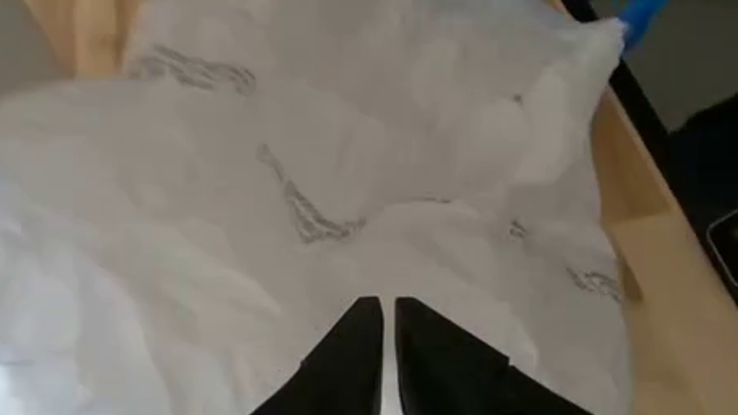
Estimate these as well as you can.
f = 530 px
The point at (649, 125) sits 0.403 metres from the camera.
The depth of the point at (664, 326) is 0.331 metres.
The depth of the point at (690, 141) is 0.399 metres.
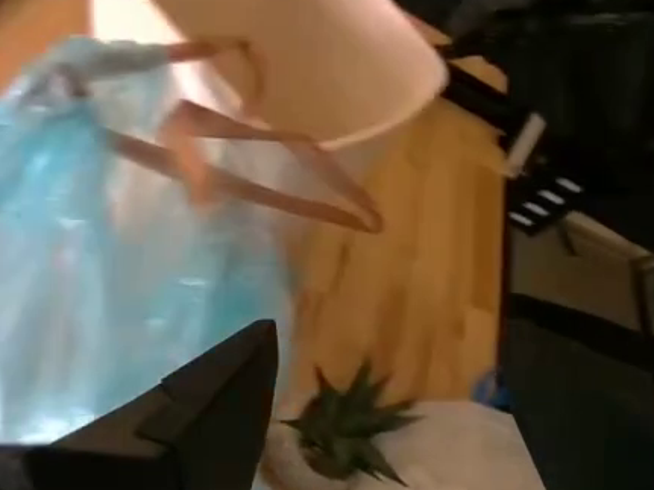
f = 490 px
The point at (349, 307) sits 0.571 metres from the camera.
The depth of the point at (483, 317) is 0.648 metres.
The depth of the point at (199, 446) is 0.064 metres.
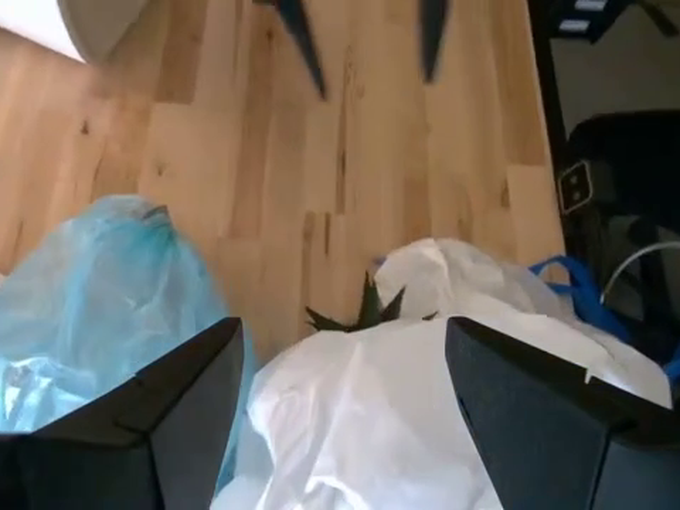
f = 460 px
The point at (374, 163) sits 0.505 metres from the camera.
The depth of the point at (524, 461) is 0.078 metres.
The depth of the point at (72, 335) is 0.237 metres.
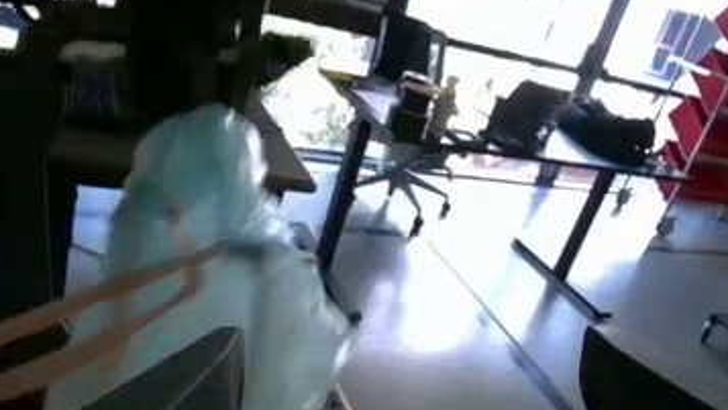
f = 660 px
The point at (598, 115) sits 2.817 metres from the camera.
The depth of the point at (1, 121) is 0.526 metres.
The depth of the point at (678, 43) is 4.303 metres.
